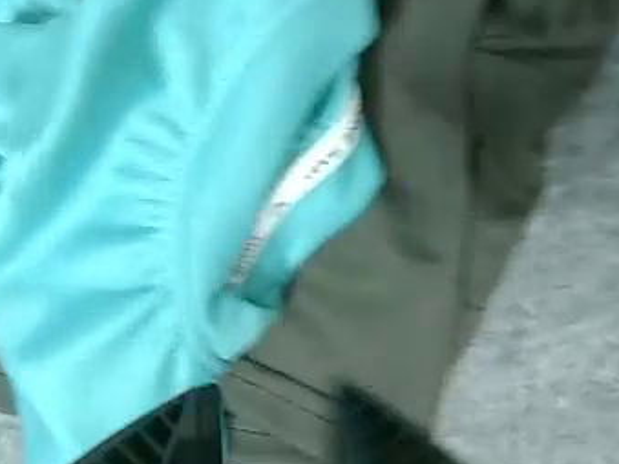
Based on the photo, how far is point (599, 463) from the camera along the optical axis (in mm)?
234

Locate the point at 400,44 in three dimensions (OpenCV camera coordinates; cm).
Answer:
(2.4, -5.0, 22.3)

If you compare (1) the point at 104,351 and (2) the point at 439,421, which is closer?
(1) the point at 104,351

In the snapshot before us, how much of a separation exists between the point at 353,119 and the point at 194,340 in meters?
0.071

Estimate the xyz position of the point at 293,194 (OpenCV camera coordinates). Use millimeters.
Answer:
(-4, -10, 222)

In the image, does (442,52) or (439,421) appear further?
(439,421)

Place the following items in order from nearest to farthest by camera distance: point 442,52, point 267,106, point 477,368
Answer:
1. point 267,106
2. point 442,52
3. point 477,368

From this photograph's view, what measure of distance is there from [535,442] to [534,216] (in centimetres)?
6.5

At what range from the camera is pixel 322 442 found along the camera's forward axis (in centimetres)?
24.1

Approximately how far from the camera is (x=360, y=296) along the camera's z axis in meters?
0.236

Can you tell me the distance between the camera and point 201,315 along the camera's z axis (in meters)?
0.210

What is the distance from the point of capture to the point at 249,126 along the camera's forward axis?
0.645 ft

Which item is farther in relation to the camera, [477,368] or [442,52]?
[477,368]

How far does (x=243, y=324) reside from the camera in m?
0.221

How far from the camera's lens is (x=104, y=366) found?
0.212m

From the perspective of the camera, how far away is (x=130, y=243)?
206 mm

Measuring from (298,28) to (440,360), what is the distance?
0.333 ft

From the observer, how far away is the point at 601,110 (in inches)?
9.00

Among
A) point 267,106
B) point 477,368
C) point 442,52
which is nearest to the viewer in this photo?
point 267,106

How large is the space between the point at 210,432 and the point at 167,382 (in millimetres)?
98

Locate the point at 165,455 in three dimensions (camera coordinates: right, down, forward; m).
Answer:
(-0.020, 0.031, 0.111)

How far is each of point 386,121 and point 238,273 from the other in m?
0.059

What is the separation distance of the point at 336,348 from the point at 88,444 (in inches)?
2.96
